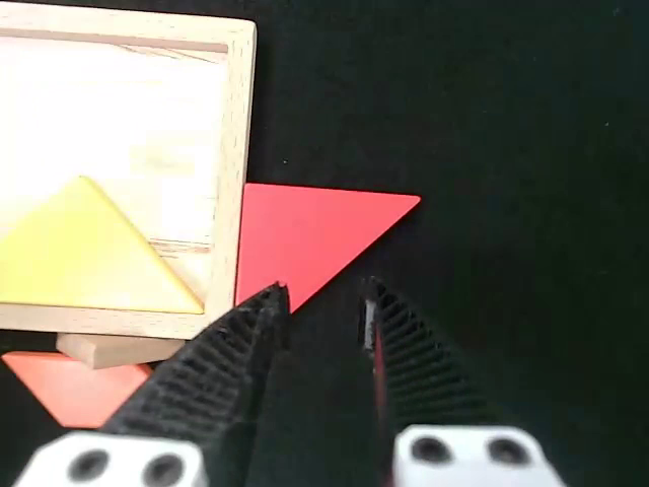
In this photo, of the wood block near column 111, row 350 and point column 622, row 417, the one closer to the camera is the wood block near column 111, row 350.
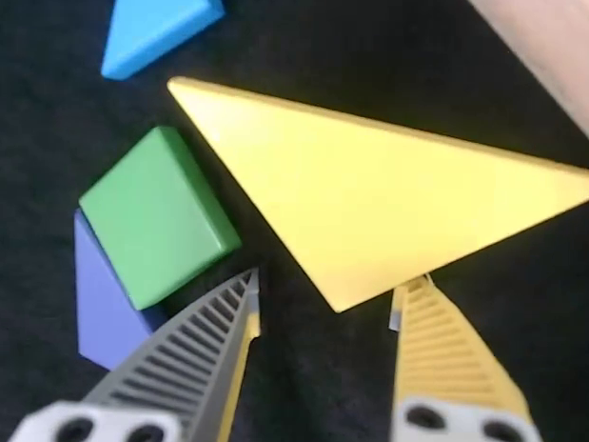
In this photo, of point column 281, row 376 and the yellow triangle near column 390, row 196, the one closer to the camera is the yellow triangle near column 390, row 196.
